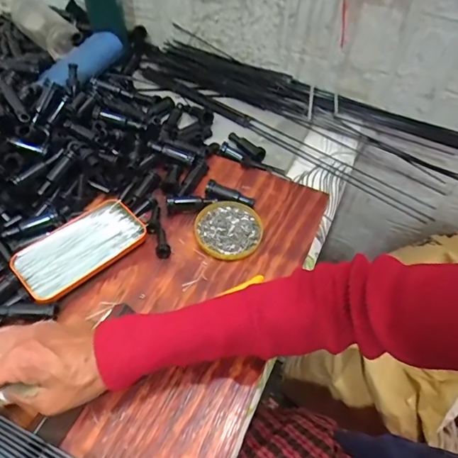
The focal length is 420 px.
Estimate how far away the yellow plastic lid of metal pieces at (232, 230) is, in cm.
52.7
